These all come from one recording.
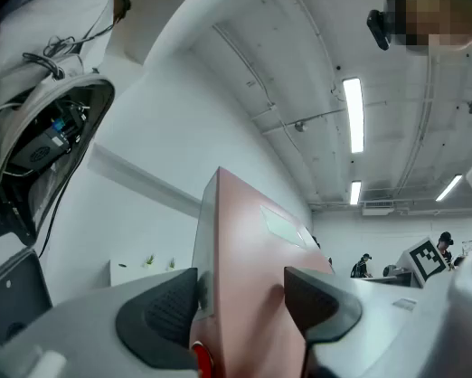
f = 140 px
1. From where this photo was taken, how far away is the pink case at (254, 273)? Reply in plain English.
The pink case at (254, 273) sits 0.09 m from the camera.
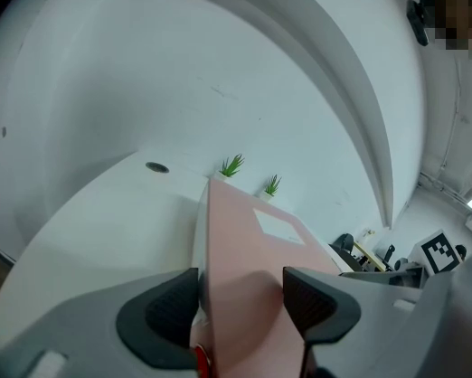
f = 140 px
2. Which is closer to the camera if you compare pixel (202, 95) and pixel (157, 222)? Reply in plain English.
For pixel (202, 95) versus pixel (157, 222), closer to the camera is pixel (157, 222).
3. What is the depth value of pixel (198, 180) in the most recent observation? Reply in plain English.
Pixel (198, 180) in the most recent observation appears at a camera distance of 0.45 m.
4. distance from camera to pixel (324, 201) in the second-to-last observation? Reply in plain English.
By my estimate, pixel (324, 201) in the second-to-last observation is 4.29 m from the camera.
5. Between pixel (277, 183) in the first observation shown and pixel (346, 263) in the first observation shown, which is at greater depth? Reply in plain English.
In terms of distance to the camera, between pixel (277, 183) in the first observation shown and pixel (346, 263) in the first observation shown the larger belongs to pixel (346, 263) in the first observation shown.
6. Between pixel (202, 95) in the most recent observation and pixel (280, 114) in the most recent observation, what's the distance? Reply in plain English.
A straight line from pixel (202, 95) in the most recent observation to pixel (280, 114) in the most recent observation would be 0.31 m long.
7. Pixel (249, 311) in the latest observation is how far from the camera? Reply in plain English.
Seen from the camera, pixel (249, 311) in the latest observation lies at a depth of 0.06 m.
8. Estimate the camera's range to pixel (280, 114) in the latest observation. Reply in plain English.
Along the camera's viewing axis, pixel (280, 114) in the latest observation is 0.51 m out.
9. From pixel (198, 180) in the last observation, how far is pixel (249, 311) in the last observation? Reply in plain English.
distance from pixel (198, 180) in the last observation to pixel (249, 311) in the last observation is roughly 0.42 m
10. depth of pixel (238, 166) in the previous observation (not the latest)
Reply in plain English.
Relative to the camera, pixel (238, 166) in the previous observation (not the latest) sits at a depth of 1.89 m.
